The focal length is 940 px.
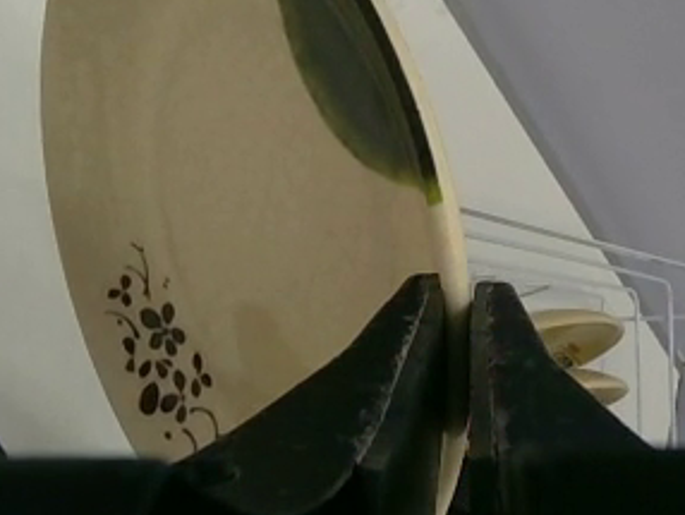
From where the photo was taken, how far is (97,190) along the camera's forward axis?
0.749ft

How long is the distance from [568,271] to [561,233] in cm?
3.2

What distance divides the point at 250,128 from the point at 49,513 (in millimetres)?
156

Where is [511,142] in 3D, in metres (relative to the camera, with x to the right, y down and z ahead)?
(0.130, -0.089, 0.709)

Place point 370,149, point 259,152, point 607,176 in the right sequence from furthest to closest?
1. point 607,176
2. point 259,152
3. point 370,149

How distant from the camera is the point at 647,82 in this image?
2.215 ft

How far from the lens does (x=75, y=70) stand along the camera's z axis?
0.711ft

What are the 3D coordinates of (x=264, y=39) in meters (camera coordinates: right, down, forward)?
(-0.014, -0.041, 0.176)

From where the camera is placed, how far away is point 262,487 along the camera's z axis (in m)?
0.07

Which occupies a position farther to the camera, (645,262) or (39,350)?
(645,262)

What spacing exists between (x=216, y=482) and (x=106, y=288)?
16.7 cm

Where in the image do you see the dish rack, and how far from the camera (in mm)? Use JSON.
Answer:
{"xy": [662, 298], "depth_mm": 883}

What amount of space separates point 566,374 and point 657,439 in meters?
0.85

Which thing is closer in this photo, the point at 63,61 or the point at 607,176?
the point at 63,61

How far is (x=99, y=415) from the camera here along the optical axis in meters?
0.43

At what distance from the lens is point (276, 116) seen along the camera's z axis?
0.18 metres

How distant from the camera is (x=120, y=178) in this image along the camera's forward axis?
22.3 centimetres

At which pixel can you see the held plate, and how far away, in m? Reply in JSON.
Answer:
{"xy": [219, 154], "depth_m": 0.198}

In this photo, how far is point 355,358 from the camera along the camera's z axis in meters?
0.11
